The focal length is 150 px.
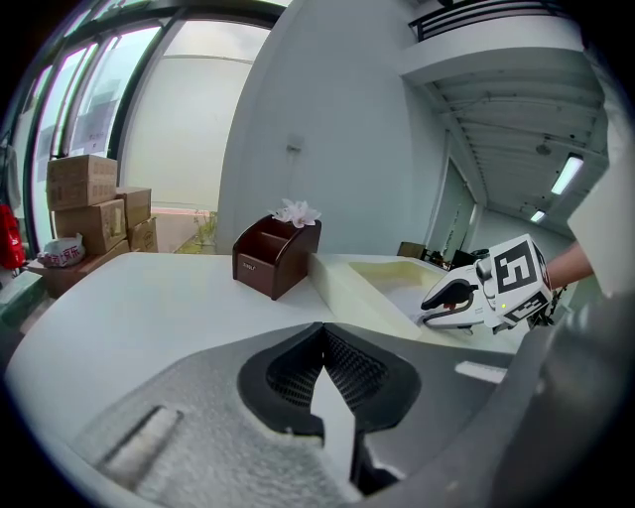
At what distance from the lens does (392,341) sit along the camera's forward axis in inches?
2.82

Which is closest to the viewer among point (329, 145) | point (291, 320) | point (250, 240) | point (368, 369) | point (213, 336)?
point (368, 369)

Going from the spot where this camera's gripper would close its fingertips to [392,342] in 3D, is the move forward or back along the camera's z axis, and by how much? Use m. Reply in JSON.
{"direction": "back", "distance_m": 0.040}

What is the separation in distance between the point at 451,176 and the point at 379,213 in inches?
88.59

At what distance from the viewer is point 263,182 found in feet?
2.505

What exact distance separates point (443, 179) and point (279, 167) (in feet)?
6.798

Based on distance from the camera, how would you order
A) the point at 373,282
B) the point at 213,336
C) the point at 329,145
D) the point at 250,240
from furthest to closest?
the point at 329,145, the point at 373,282, the point at 250,240, the point at 213,336

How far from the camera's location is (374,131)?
0.931 meters

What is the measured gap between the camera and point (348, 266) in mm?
265

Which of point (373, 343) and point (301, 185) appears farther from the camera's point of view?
point (301, 185)

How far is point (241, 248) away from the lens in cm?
24.5

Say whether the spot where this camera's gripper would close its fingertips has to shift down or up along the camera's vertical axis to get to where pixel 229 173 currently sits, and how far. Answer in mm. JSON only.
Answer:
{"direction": "up", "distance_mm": 462}

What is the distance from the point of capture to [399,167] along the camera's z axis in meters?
1.160

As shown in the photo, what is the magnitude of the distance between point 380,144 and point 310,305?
1.309 m

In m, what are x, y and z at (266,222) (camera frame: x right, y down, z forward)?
(-0.106, -0.057, 0.285)

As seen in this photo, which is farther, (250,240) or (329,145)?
(329,145)

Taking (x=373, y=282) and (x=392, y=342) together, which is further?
(x=373, y=282)

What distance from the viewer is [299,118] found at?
27.66 inches

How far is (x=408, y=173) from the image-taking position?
1.235 m

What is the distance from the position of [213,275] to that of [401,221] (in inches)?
63.12

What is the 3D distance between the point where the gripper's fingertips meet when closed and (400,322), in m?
0.080

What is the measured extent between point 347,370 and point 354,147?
3.902ft

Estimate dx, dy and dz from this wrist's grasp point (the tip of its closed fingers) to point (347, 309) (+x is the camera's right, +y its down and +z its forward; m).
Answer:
(0.029, 0.024, 0.082)

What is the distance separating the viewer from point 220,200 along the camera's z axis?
0.687m

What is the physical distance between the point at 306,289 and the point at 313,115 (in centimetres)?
100.6

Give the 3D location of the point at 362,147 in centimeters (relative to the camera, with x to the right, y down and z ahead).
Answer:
(31.1, -76.3, 94.3)

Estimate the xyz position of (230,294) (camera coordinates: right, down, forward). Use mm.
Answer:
(-142, 68, 214)
